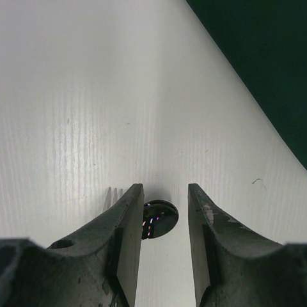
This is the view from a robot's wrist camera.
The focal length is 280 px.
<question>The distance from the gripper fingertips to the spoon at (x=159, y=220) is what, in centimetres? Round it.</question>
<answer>12</answer>
